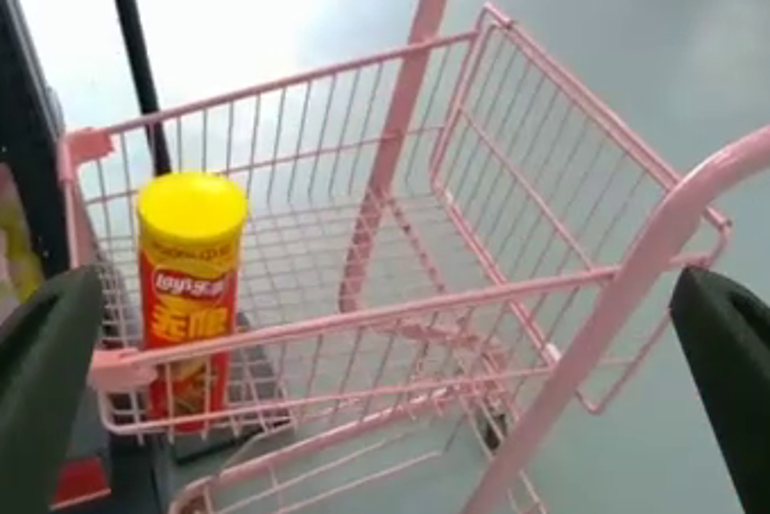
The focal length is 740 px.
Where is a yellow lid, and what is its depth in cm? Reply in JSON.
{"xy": [189, 202], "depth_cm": 46.9}
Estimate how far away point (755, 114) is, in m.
2.22
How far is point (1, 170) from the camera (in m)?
0.68
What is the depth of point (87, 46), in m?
2.16
